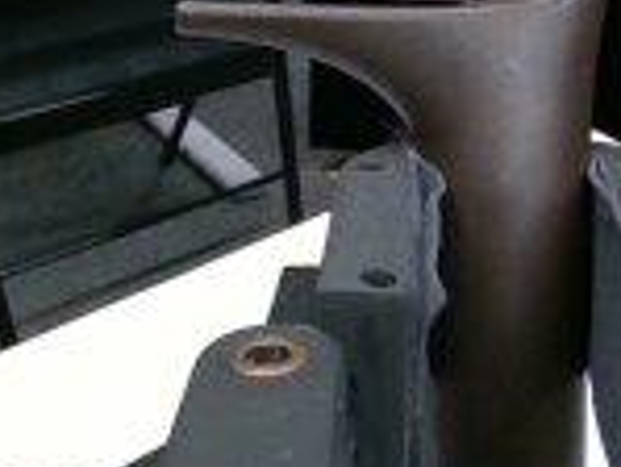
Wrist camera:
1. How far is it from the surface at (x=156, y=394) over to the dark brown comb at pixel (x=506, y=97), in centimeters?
about 30.6 cm
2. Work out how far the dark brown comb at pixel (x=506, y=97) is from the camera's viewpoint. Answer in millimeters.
about 96 mm
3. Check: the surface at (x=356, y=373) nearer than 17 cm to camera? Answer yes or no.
yes
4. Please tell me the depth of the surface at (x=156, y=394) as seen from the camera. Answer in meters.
about 0.380 m
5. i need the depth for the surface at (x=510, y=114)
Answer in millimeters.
about 97 mm
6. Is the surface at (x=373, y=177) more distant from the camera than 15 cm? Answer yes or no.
no
